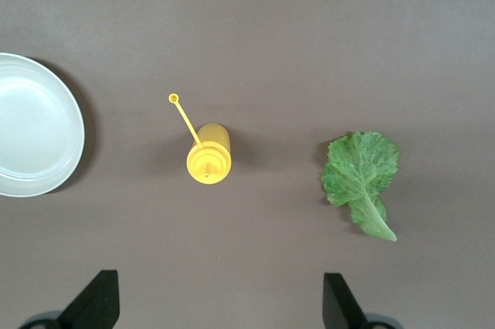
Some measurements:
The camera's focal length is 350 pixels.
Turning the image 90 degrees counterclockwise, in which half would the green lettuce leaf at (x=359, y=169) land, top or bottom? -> top
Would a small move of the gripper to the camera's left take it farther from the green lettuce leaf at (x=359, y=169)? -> yes
